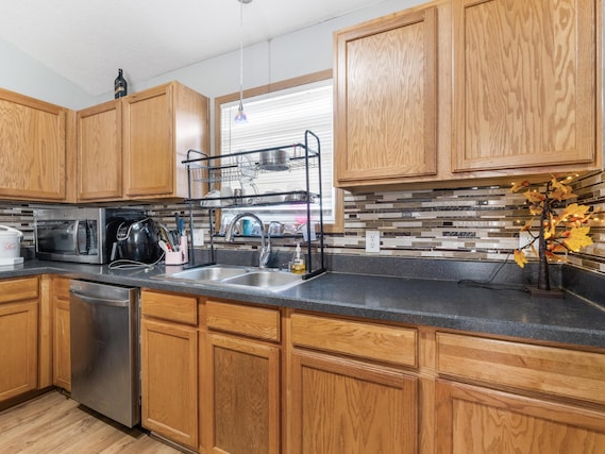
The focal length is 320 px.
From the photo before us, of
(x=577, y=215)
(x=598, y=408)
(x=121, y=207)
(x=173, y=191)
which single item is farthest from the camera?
(x=121, y=207)

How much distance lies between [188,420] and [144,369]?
1.15ft

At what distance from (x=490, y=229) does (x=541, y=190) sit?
0.86 feet

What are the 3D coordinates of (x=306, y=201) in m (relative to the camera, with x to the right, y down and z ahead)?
(0.02, -0.13, 1.61)

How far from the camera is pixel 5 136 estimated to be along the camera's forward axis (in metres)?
2.22

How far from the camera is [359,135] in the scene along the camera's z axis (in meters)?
1.44

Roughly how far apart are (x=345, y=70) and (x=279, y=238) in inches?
40.1

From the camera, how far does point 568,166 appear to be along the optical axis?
3.61 feet

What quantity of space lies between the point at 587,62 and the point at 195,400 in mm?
2046

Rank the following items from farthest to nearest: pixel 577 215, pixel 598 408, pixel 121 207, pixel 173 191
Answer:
pixel 121 207 → pixel 173 191 → pixel 577 215 → pixel 598 408

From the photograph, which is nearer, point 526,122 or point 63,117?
point 526,122

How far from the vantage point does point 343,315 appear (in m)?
1.14

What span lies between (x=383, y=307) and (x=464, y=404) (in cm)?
37

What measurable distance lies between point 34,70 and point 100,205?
3.75ft

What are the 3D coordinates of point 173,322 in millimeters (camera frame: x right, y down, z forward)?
(-615, 458, 1548)

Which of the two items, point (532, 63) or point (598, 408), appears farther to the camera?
point (532, 63)

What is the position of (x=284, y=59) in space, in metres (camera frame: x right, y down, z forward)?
(-0.11, -1.07, 2.05)

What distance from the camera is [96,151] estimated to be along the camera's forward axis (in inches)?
94.6

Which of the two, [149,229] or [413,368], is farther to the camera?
[149,229]

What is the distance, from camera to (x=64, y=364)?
6.84 feet

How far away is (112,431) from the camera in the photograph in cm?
178

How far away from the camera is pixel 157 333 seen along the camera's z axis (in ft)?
5.23

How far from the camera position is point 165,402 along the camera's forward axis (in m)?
1.59
